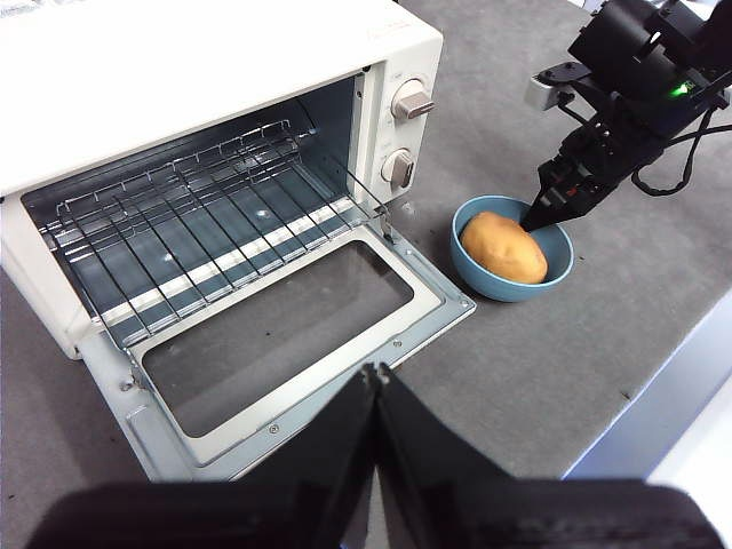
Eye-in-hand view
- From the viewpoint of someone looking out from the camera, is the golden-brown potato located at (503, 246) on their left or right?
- right
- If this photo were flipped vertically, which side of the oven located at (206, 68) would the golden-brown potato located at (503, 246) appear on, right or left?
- right
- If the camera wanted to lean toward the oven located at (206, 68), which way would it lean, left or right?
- left
